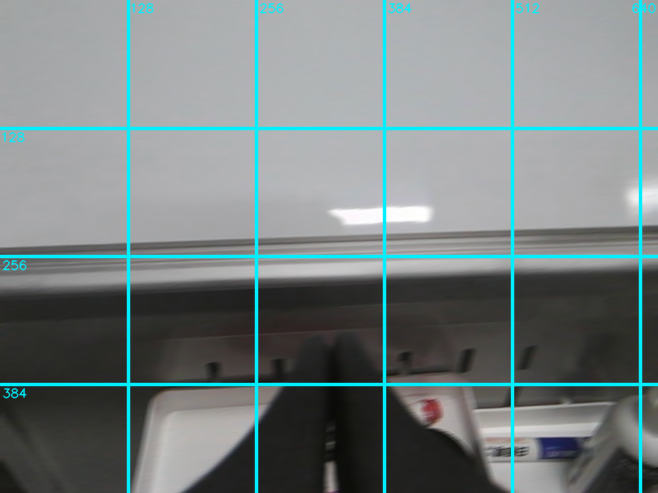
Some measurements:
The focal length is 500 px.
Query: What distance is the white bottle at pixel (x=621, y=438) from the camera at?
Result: 27.6 cm
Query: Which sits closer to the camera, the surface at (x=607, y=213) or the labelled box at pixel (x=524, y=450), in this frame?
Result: the surface at (x=607, y=213)
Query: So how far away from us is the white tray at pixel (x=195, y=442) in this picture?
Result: 31.0 cm
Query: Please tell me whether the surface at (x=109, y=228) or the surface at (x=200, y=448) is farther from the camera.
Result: the surface at (x=200, y=448)
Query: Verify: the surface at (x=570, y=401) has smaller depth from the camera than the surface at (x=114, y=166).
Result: no
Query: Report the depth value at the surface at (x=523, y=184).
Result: 21.7 cm
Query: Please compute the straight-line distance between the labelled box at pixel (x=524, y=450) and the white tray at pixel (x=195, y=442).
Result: 21.7 cm
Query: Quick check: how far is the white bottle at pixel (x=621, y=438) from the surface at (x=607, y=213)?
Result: 13.8 cm
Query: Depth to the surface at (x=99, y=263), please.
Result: 20.7 cm
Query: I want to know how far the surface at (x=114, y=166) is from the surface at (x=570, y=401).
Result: 33.4 cm
